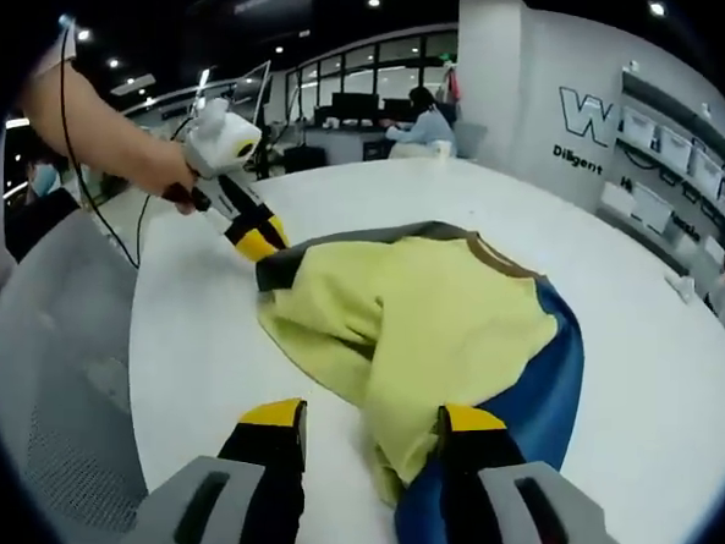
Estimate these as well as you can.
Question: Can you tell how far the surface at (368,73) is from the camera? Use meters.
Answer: 3.607 m.

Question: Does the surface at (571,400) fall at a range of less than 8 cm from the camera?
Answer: no

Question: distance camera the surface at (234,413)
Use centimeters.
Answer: 15.3 cm.

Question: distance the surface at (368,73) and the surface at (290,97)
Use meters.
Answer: Looks like 2.631 m.

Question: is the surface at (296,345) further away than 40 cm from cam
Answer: no

